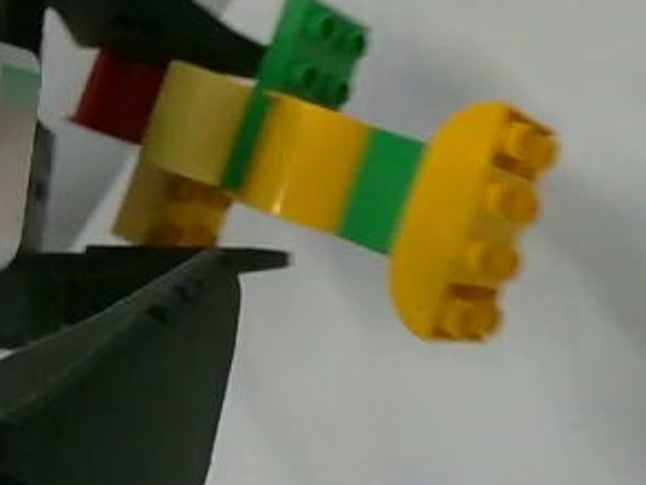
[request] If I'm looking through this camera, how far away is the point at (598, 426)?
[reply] 0.342 m.
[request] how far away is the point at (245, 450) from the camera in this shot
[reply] 0.501 m.
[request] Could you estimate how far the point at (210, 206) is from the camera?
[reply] 0.317 m.
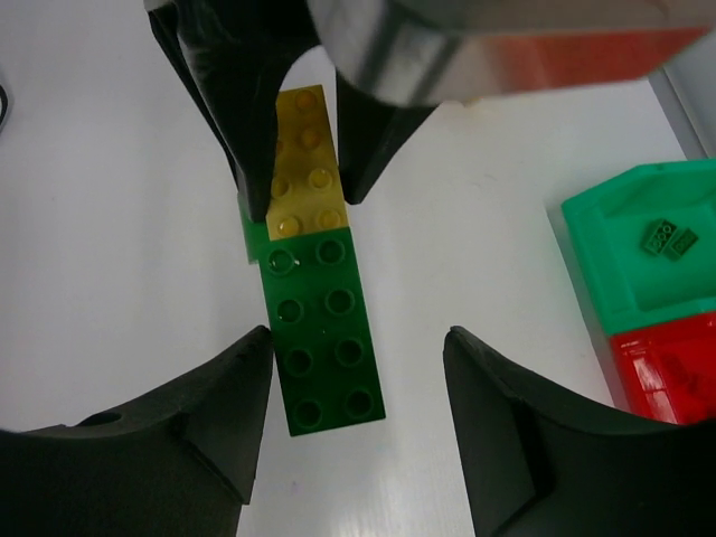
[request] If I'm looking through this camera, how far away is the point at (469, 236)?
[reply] 0.394 m.
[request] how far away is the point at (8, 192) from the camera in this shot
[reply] 0.366 m.
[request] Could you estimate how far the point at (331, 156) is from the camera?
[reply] 0.175 m.
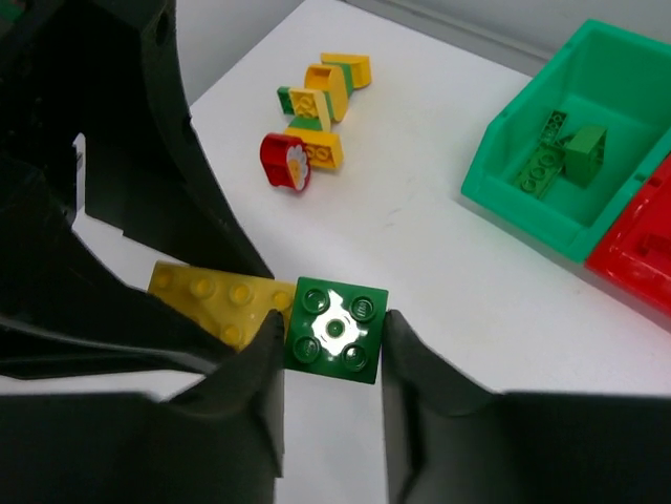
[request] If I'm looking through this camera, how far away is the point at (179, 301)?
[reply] 0.164 m.
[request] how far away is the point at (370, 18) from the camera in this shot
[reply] 0.556 m.
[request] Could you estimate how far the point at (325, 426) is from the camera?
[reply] 0.353 m.
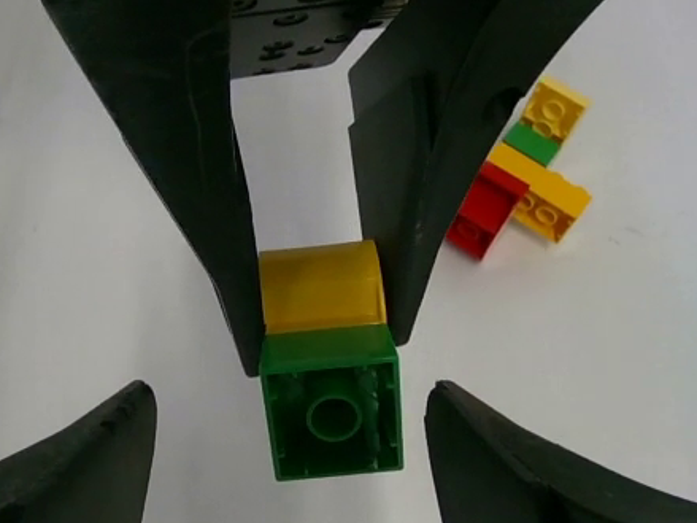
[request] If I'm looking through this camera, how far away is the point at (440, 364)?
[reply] 0.370 m.
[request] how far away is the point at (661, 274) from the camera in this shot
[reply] 0.410 m.
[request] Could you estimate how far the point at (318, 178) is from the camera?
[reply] 0.423 m.
